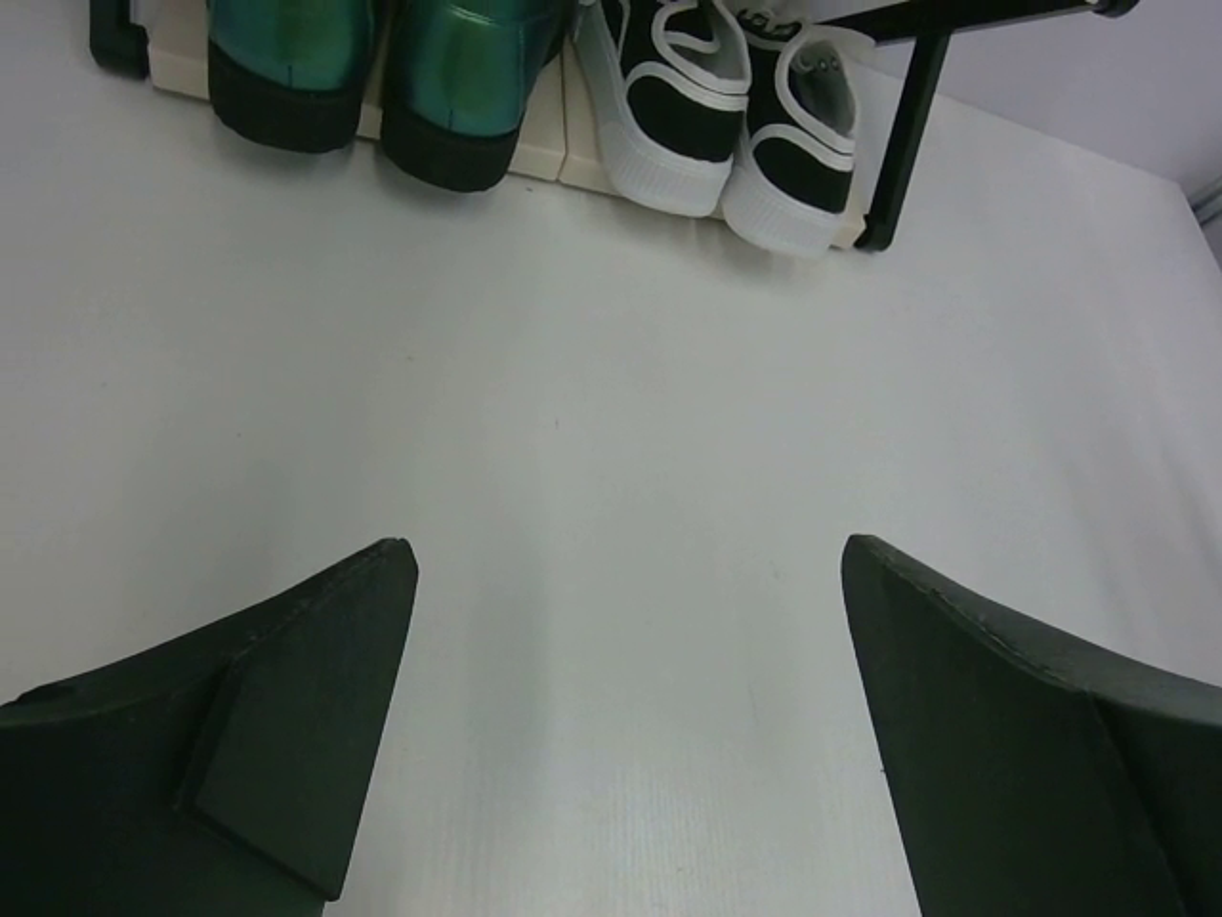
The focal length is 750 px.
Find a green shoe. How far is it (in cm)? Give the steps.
Pixel: (287, 58)
Opposite edges: (209, 76), (365, 76)
Size in pixels = 365 − 209 = 156 px
True size ≈ 7.3 cm
Depth = focal length × true size ÷ size in pixels = 750 × 7.3 ÷ 156 = 35.1 cm
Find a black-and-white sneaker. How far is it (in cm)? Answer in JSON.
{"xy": [669, 67], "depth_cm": 40.9}
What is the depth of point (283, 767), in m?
0.095
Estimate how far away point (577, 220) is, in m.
0.478
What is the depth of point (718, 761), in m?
0.365
